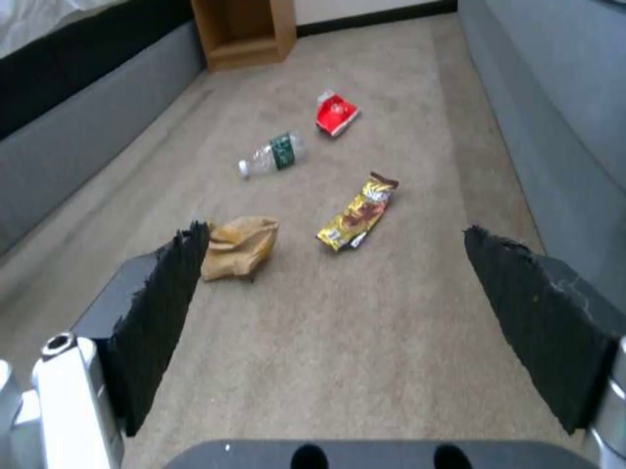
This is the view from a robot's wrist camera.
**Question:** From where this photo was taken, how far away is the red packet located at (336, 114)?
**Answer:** I'd estimate 0.952 metres.

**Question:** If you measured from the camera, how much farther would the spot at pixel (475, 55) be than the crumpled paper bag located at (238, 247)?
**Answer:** 0.436 metres farther.

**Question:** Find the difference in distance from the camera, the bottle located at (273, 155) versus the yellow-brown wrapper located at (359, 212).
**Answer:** That's about 0.173 metres.

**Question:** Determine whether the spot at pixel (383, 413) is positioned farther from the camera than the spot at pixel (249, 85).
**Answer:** No.

